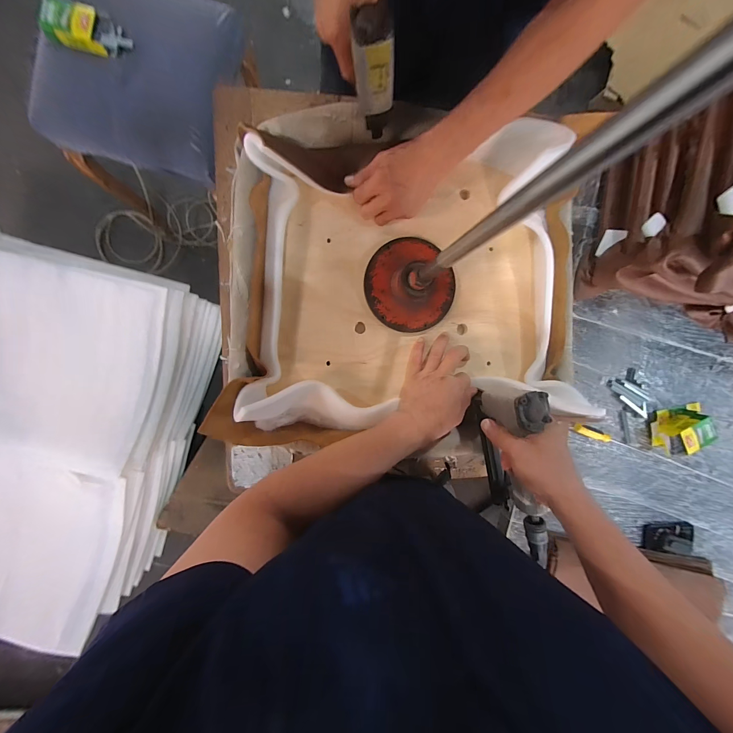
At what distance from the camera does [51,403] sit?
99.2 cm

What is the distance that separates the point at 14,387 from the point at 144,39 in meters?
1.03

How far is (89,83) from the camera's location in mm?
778

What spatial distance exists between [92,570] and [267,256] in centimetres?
116.5

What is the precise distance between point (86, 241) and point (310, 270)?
4.949 feet

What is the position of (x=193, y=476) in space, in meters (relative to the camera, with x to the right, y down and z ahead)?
(-0.712, 0.452, 1.303)

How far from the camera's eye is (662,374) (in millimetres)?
969

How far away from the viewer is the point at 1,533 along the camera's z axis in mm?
957

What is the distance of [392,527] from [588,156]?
0.912 feet

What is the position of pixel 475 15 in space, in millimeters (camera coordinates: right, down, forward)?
(137, -441, 396)

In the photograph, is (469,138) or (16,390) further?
(16,390)

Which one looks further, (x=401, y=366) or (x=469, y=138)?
(x=401, y=366)

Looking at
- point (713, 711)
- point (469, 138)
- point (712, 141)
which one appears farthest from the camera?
point (712, 141)

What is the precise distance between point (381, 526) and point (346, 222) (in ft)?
1.39

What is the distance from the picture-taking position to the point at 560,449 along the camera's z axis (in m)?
0.38

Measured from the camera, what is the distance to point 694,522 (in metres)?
0.99

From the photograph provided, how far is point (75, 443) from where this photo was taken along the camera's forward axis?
1004 mm

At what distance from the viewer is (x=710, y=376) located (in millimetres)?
974

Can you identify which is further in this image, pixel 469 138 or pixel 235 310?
pixel 235 310

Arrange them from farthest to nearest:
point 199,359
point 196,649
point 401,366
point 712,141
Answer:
1. point 199,359
2. point 712,141
3. point 401,366
4. point 196,649

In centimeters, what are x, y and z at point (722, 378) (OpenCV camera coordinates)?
(110.4, 3.8, 98.0)

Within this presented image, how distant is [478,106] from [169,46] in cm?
88.6

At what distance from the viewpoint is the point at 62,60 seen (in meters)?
0.75
